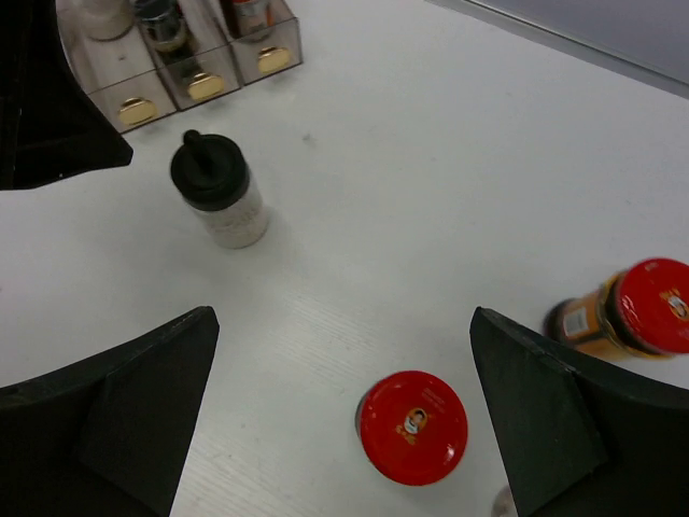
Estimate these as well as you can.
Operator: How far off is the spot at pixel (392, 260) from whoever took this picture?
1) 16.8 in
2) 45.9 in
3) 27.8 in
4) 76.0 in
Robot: 1
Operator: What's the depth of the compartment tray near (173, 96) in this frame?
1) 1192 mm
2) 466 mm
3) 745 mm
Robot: 2
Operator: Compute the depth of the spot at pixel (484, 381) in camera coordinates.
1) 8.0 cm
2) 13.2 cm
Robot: 2
